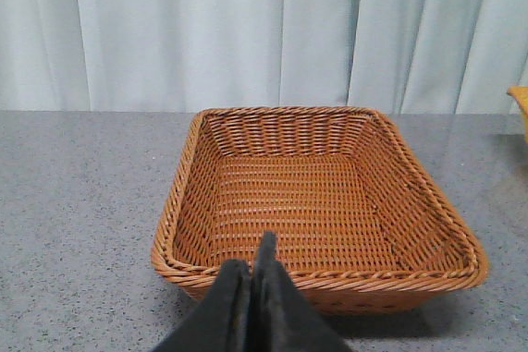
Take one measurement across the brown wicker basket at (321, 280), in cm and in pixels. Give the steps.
Actual size ≈ 24.5 cm
Edge pixels: (163, 210), (455, 210)
Size in the image = 455 - 163 = 292 px
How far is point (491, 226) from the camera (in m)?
0.481
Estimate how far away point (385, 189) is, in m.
0.478
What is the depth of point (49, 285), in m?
0.393
